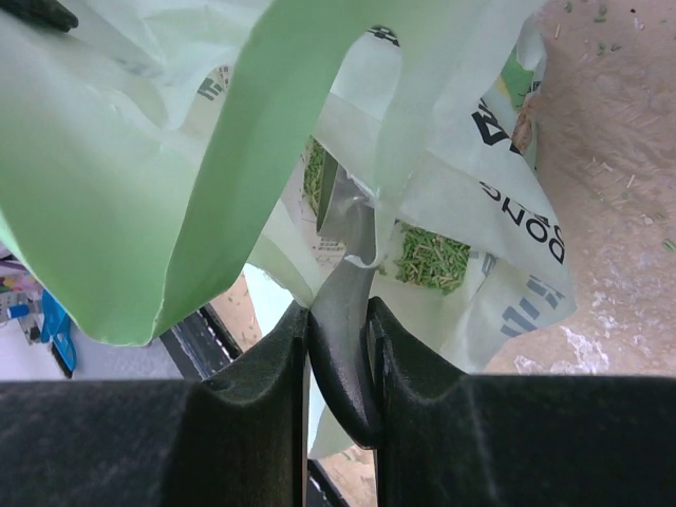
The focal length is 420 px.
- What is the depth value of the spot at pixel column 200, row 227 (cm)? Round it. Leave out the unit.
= 8
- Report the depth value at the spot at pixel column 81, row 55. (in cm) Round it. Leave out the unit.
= 10
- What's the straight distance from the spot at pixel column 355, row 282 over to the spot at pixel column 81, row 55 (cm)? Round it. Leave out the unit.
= 9
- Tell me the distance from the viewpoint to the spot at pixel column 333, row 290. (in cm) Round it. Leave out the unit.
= 12
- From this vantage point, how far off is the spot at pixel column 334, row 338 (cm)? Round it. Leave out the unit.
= 11
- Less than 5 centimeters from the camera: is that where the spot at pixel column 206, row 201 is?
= no
